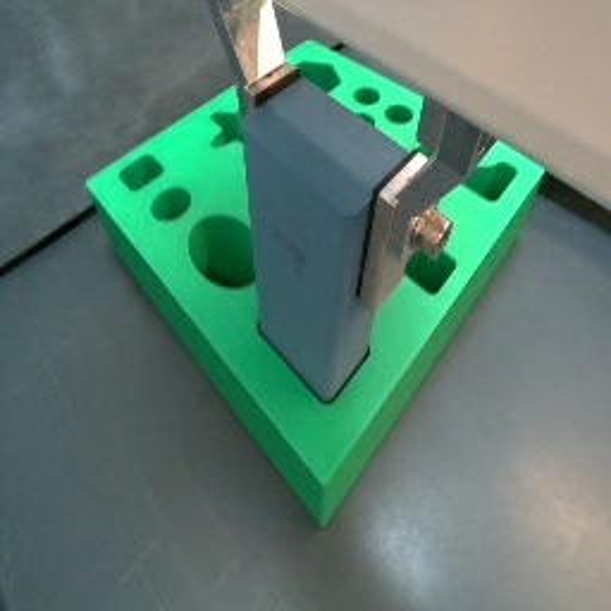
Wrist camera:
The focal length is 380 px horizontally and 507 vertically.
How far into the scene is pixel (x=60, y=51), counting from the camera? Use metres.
0.304 m
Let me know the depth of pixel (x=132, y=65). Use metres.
0.334 m
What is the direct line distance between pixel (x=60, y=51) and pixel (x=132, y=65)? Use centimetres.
5.5 cm
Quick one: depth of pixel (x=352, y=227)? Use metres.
0.108 m
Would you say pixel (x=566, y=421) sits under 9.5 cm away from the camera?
No
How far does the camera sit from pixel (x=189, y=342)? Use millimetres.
231 mm
